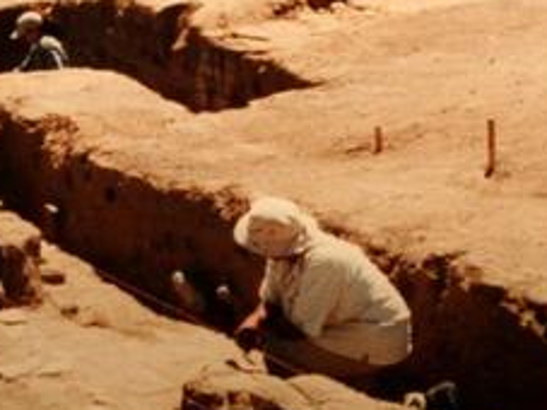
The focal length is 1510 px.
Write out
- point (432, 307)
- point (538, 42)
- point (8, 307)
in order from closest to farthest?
1. point (432, 307)
2. point (8, 307)
3. point (538, 42)

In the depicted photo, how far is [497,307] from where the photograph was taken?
25.9 feet

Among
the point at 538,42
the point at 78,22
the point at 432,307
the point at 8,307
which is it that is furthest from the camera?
the point at 78,22

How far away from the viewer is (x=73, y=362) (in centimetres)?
870

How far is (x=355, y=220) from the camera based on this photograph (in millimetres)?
9249

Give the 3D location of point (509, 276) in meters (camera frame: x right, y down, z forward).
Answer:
(1.25, 0.38, 8.01)

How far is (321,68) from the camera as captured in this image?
13753 mm

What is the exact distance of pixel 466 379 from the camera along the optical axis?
26.7ft

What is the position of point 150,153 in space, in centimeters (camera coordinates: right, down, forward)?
(-91, -38, 1117)

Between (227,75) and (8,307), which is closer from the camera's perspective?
(8,307)

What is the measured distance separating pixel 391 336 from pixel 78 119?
4.90 meters

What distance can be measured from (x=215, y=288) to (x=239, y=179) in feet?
2.47

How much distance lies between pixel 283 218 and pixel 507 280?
1311 mm

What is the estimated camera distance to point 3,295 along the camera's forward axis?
9992 mm

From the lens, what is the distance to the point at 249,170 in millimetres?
10548

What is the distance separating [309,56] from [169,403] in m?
6.48

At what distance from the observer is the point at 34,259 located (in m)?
10.3

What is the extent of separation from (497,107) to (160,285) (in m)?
2.94

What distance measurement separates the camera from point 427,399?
7931 mm

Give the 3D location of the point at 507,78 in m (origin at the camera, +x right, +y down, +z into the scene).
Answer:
(1.91, -1.04, 12.38)

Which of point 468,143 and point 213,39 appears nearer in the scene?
point 468,143

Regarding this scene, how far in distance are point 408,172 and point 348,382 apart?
8.08 ft

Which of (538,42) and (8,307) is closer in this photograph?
(8,307)
